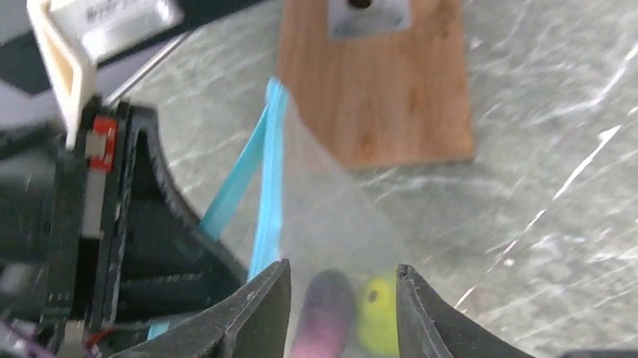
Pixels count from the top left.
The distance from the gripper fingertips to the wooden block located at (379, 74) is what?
Looks like 16.6 inches.
